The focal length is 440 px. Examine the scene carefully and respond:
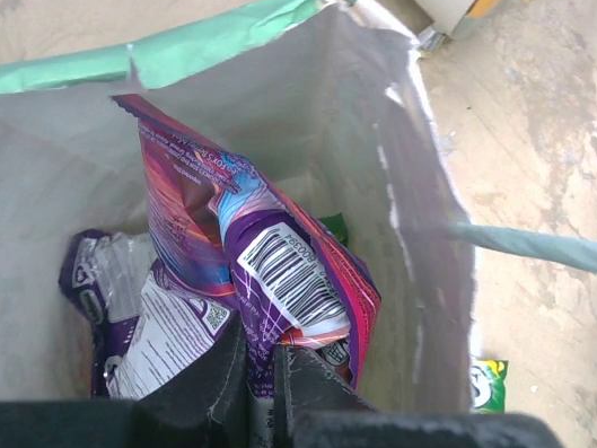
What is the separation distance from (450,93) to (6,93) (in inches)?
15.13

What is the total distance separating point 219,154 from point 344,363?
0.073 metres

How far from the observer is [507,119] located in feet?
1.412

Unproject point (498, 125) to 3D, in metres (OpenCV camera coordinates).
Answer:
(0.191, -0.094, 0.427)

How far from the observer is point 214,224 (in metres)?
0.137

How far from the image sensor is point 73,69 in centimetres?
12.3

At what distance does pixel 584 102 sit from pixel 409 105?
1.445 feet

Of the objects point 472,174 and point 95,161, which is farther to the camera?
point 472,174

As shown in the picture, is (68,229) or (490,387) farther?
(490,387)

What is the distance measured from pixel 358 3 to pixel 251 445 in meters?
0.116

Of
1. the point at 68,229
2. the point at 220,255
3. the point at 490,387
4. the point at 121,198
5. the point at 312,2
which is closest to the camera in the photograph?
the point at 312,2

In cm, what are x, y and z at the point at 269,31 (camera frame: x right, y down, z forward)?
(-0.8, -5.0, 11.5)

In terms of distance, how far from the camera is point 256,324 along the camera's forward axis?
0.394 ft

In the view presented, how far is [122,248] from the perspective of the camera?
26.3 centimetres

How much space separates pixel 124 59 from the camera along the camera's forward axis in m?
0.121

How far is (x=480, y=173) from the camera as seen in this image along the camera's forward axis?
16.25 inches

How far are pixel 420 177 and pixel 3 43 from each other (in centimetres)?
37.9

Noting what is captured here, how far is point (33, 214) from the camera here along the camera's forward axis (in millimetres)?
196

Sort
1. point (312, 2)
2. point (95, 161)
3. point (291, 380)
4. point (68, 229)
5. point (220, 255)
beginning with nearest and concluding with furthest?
point (291, 380) → point (312, 2) → point (220, 255) → point (95, 161) → point (68, 229)

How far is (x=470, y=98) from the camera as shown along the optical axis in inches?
16.80

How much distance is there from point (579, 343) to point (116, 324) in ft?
1.298

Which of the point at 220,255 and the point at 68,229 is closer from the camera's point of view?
the point at 220,255

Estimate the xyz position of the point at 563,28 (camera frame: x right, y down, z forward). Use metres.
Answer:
(0.275, -0.202, 0.466)
